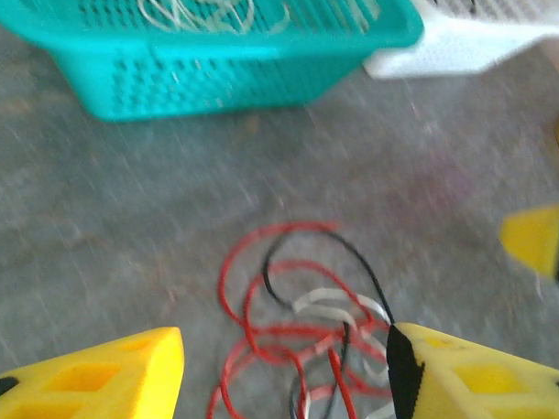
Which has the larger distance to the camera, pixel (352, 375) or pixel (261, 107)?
pixel (261, 107)
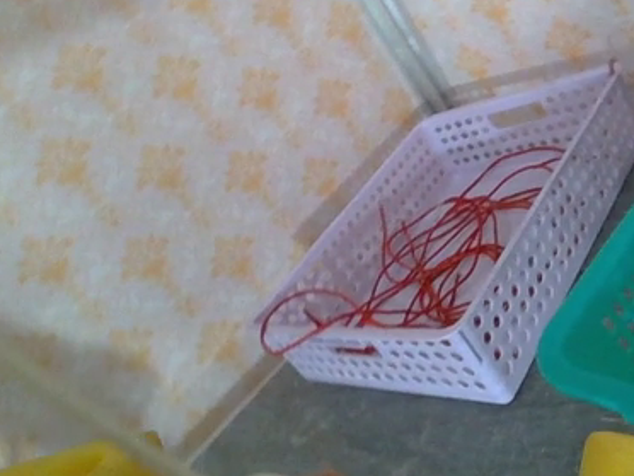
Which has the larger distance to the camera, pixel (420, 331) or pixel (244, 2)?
pixel (244, 2)
